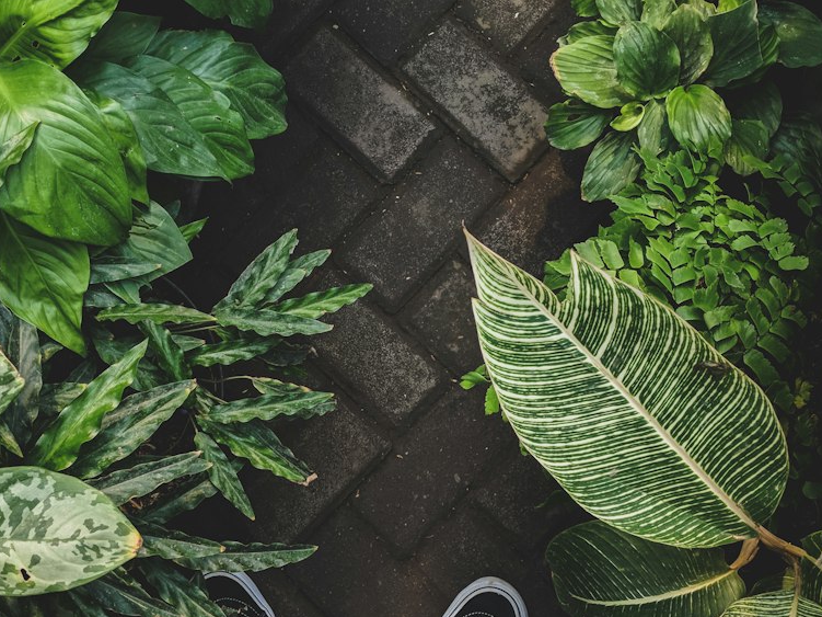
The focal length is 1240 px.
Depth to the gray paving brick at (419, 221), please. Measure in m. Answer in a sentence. In this image, the depth of the gray paving brick at (419, 221) is roughly 1.435 metres.
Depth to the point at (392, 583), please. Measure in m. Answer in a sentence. In this image, the depth of the point at (392, 583) is roughly 1.401 metres.
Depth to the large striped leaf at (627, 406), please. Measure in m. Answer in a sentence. In this image, the depth of the large striped leaf at (627, 406) is roughly 0.972 metres.
